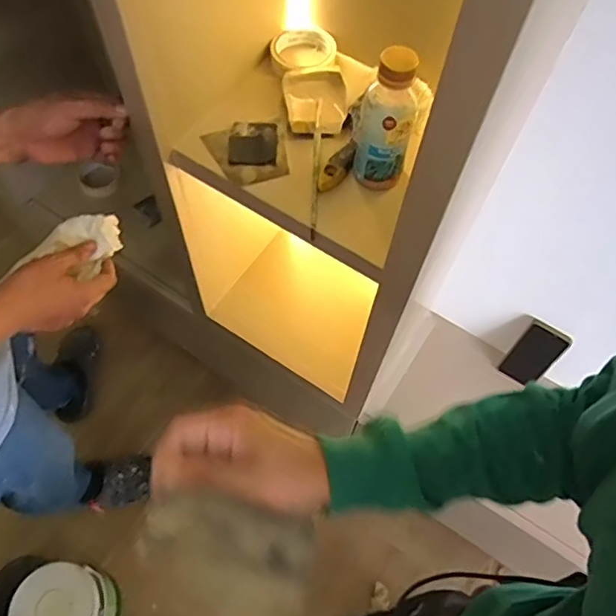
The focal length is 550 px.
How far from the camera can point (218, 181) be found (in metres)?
0.712

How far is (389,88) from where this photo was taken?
567 mm

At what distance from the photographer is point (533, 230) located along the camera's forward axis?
851 mm

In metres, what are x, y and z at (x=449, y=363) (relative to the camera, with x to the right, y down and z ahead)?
(0.302, 0.119, 1.162)

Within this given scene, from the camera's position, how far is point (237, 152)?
27.53 inches

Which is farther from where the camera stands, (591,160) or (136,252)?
(136,252)

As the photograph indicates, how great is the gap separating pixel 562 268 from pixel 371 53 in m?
0.448

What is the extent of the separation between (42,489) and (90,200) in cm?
60.5

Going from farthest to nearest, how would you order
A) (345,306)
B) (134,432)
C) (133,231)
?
(134,432), (133,231), (345,306)

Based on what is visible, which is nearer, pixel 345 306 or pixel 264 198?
pixel 264 198

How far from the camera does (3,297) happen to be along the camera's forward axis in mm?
572

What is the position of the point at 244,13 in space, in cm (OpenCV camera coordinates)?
(-8.3, -38.7, 72.4)

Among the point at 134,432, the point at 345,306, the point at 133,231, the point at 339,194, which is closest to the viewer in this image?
the point at 339,194

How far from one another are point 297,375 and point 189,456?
66.5cm

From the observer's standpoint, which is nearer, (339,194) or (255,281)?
(339,194)

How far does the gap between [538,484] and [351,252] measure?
1.081ft

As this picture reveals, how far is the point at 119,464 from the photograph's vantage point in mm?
1400

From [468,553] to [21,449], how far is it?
1.046 m

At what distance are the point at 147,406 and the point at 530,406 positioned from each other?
1.295 meters

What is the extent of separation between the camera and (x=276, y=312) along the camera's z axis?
1081 millimetres

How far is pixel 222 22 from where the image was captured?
70.9cm

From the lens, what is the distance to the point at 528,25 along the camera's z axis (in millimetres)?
541

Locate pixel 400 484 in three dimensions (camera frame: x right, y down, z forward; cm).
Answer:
(7.1, 13.6, 42.0)
